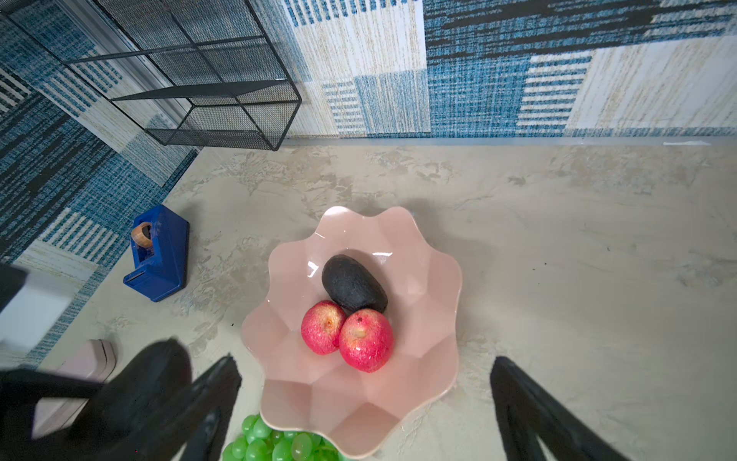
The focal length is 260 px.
Which one is the better candidate to be covered up by placing the other over it, the fruit bowl located at (328, 399) or the red apple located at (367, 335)? Answer: the red apple
If each had a box made to fit it snugly and you swapped their boxes, which would rattle around loosely, the red apple or the fruit bowl located at (328, 399)? Answer: the red apple
